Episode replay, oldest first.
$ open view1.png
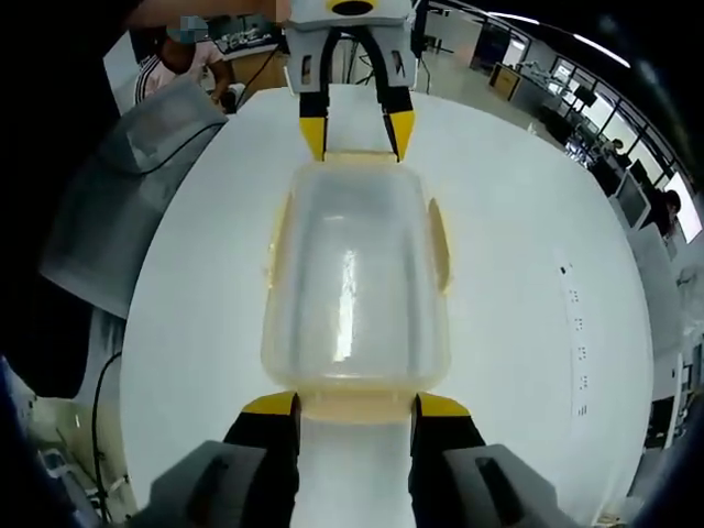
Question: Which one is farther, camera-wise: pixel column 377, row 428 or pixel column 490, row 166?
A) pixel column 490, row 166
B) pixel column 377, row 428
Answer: A

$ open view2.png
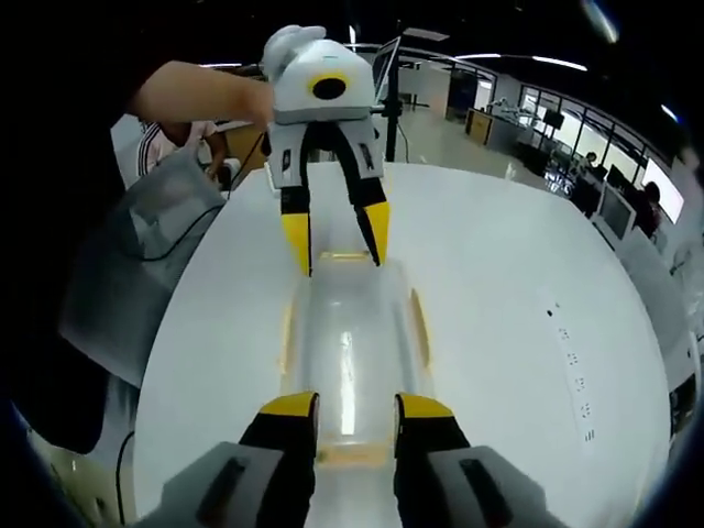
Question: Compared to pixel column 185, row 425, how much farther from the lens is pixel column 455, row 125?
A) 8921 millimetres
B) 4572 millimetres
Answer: B

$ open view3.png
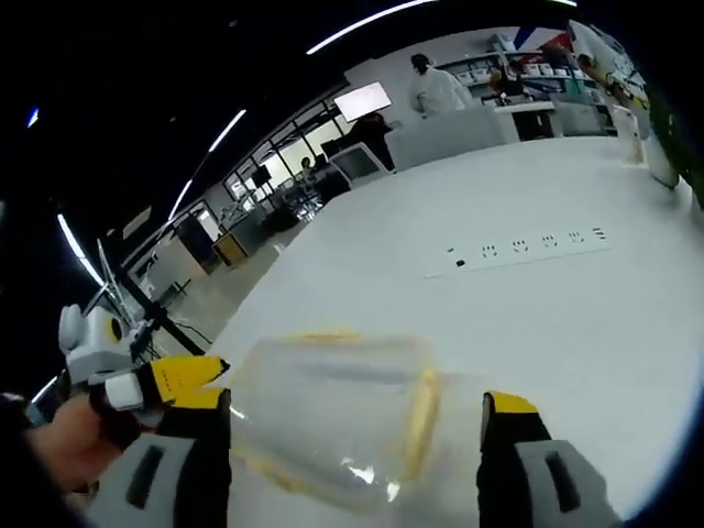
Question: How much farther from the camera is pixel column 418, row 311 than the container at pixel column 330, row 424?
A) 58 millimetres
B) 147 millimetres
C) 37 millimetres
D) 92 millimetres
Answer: A

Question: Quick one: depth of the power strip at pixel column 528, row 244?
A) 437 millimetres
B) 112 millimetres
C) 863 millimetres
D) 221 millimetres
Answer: D

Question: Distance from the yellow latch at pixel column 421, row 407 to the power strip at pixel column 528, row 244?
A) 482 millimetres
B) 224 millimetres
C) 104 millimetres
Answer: B

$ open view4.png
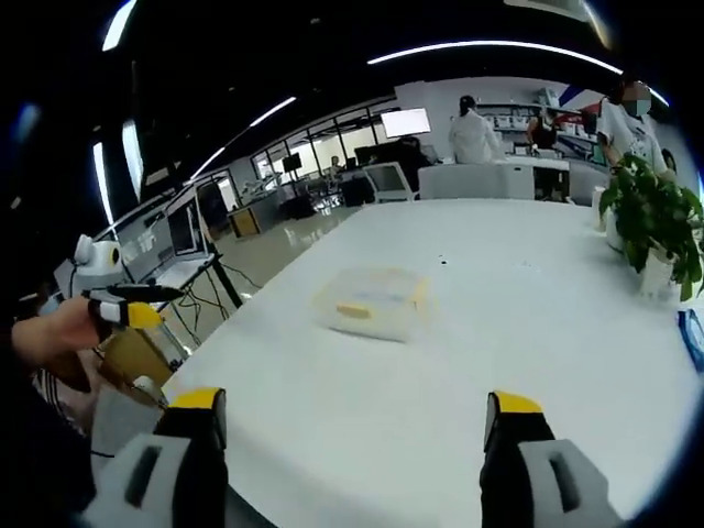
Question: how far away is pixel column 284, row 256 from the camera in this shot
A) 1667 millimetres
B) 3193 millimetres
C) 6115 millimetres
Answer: B

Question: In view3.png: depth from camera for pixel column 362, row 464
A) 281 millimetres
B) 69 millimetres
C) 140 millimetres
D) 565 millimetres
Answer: C

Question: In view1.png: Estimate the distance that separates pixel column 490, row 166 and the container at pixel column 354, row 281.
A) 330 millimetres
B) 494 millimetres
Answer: A

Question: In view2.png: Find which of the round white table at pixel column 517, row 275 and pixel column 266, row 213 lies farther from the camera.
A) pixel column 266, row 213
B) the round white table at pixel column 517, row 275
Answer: A

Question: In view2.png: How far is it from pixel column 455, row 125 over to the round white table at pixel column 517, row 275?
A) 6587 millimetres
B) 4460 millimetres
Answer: A

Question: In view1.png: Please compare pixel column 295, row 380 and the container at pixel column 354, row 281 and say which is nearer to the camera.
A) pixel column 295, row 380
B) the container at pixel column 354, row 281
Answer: A

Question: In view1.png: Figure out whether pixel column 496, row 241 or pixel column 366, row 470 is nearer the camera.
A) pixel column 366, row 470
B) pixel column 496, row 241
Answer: A

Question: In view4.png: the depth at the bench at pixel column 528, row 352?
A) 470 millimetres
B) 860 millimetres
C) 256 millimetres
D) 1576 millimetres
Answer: C

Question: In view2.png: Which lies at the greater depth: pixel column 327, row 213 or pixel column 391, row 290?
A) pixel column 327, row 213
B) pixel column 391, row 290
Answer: A

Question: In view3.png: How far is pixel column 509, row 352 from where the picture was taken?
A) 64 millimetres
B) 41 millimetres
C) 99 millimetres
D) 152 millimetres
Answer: D

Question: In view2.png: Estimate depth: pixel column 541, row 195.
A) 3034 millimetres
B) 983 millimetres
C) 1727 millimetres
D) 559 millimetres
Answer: D

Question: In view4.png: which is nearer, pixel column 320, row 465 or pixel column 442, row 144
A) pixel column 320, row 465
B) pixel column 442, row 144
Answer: A

